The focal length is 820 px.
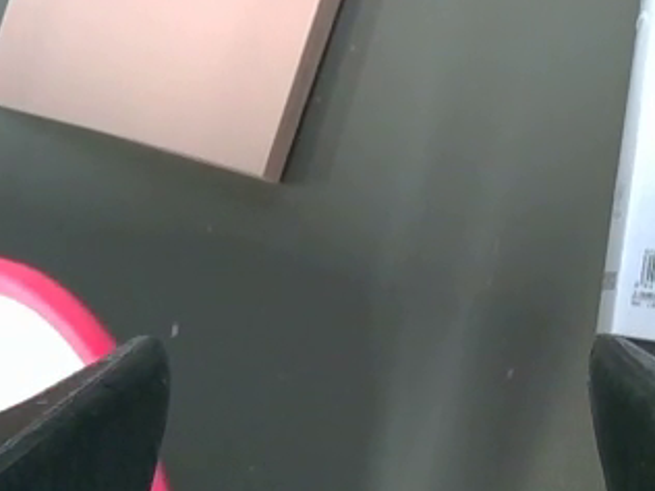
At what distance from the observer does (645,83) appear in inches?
11.07

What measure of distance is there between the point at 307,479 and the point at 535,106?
0.595ft

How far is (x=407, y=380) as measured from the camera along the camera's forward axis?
329 mm

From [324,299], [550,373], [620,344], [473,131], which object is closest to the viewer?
[620,344]

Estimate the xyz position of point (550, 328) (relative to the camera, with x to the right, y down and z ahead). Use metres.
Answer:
(0.085, 0.031, 0.302)

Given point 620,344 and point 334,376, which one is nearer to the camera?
point 620,344

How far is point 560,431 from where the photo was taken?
0.294 metres

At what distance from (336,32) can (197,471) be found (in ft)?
0.690

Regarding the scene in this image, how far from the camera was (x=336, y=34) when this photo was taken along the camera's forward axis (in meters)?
0.373

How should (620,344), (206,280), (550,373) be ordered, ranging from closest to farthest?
1. (620,344)
2. (550,373)
3. (206,280)

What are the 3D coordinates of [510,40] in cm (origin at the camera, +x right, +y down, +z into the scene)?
(7.5, -8.4, 32.8)

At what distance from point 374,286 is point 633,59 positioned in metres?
0.138

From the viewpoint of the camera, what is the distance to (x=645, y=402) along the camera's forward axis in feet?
0.375

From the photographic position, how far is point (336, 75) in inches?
14.55

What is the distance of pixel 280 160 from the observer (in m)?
0.367

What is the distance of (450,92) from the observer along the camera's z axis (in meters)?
0.338

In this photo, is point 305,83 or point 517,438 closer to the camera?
point 517,438

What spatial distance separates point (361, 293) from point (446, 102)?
0.289 ft

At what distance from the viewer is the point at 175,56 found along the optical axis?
1.325ft

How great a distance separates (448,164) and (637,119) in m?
0.081

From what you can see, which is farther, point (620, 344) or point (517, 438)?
point (517, 438)

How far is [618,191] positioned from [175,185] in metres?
0.218

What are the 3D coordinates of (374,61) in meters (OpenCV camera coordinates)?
(0.021, -0.082, 0.360)
